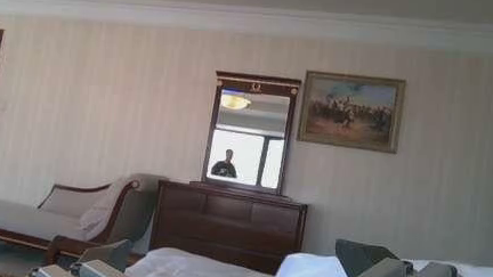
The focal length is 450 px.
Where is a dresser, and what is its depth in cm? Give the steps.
Position in the image: (229, 223)
Opposite edges: (157, 210), (301, 240)
Size in the image = sqrt((301 - 157)**2 + (240 - 210)**2) = 147 px
Actual size ~ 112.5 cm
Depth = focal length * actual size / size in the image = 450 * 112.5 / 147 = 344.4 cm
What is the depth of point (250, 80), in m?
3.877
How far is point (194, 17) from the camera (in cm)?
413.0
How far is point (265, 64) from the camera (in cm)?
395.3
